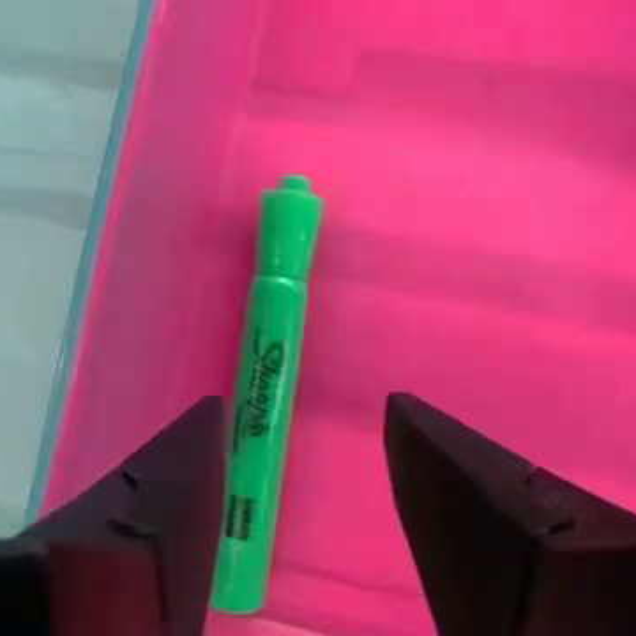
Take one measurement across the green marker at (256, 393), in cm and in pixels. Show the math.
Physical span ≈ 1.5 cm
Opposite edges: (236, 391), (292, 399)
Apparent span = √((292 - 236)² + (399 - 391)²) = 57 px
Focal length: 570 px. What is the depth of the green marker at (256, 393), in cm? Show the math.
Depth = focal length × physical span / apparent span = 570 × 1.5 / 57 = 15.0 cm
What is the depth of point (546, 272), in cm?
16.7
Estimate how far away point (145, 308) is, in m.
0.17
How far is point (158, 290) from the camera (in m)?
0.17
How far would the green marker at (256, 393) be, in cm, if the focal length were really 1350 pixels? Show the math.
Depth = focal length × physical span / apparent span = 1350 × 1.5 / 57 = 35.5 cm
